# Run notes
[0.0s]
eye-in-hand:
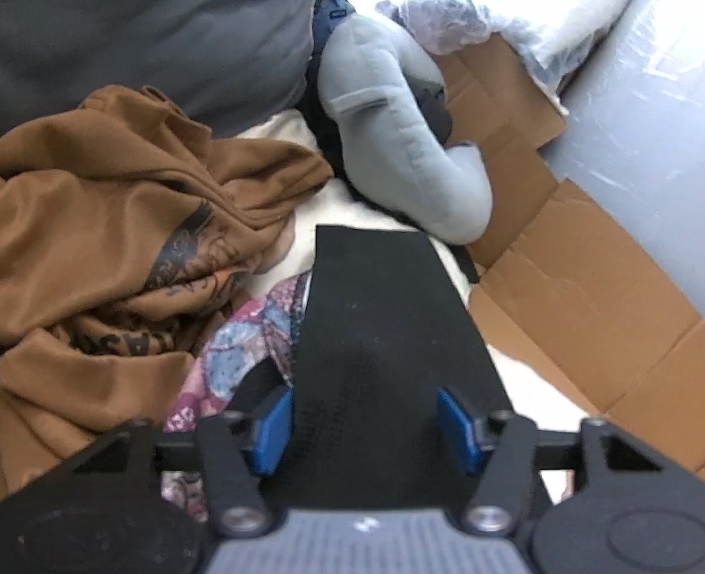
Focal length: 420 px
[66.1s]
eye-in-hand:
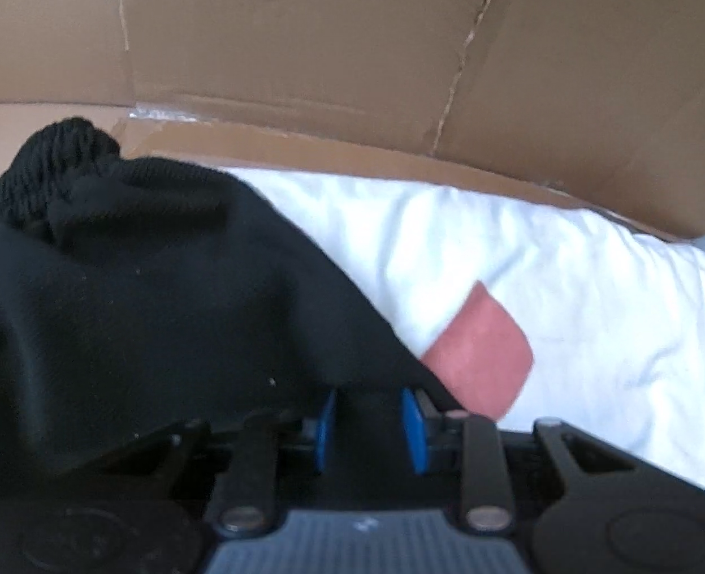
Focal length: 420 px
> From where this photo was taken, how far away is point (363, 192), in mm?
200
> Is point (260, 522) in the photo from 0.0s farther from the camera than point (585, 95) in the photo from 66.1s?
No
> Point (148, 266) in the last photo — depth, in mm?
145
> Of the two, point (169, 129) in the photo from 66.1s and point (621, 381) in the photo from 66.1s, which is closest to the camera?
point (621, 381) in the photo from 66.1s
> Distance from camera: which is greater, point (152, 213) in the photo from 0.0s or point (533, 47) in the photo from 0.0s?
point (533, 47) in the photo from 0.0s
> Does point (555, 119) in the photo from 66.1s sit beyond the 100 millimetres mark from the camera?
Yes
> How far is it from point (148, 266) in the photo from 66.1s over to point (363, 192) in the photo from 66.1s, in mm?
106
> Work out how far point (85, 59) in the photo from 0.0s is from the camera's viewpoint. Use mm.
199
